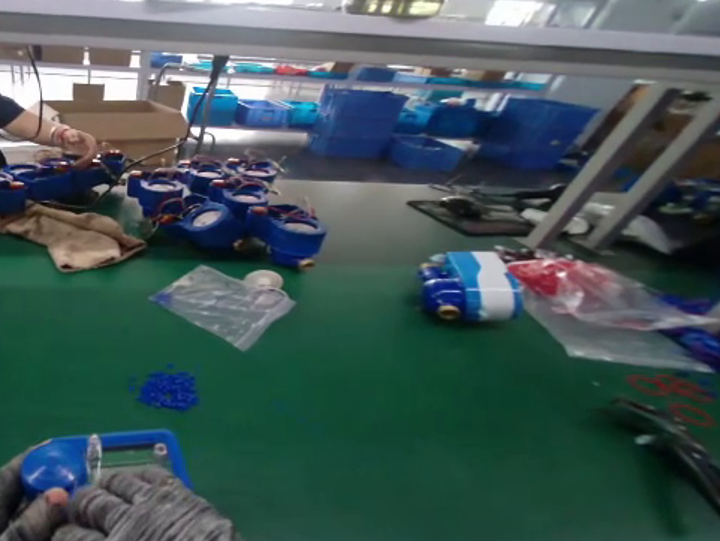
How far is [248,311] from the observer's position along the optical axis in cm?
65.7

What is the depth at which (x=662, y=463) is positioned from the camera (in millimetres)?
708

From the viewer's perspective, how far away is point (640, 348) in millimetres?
974

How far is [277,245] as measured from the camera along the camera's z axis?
822 mm

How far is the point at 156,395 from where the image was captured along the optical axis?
47.6 cm

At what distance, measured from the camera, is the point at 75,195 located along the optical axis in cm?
91.4

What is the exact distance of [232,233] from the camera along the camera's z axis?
80.6 centimetres

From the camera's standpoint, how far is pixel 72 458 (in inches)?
10.61
